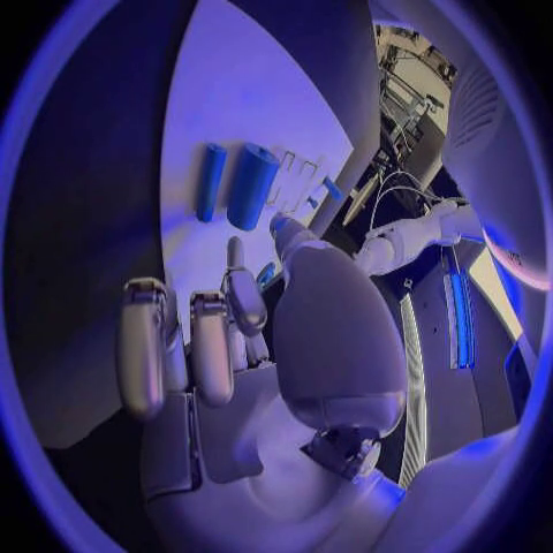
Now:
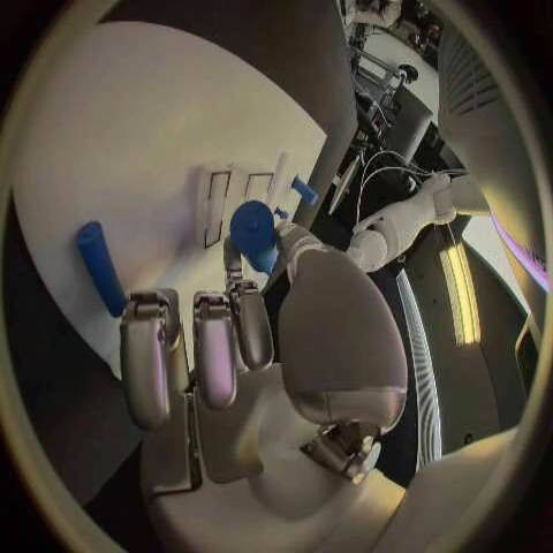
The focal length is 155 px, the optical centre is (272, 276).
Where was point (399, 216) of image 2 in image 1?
[408, 230]
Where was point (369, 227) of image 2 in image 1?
[380, 235]
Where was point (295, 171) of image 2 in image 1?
[327, 170]
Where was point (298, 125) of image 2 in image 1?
[336, 135]
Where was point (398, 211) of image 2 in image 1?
[407, 226]
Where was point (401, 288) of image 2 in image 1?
[404, 312]
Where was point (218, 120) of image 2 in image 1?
[293, 117]
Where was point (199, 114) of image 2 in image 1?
[285, 110]
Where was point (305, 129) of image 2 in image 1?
[339, 139]
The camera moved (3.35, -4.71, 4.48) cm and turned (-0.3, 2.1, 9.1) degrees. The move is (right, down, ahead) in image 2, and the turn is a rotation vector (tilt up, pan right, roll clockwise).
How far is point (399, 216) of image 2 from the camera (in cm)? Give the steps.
Match in image 1: (408, 230)
Lens distortion: too large to triangulate
Estimated depth ≈ 31.0 cm
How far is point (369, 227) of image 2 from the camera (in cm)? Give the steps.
Match in image 1: (380, 235)
Lens distortion: too large to triangulate
Estimated depth ≈ 35.2 cm
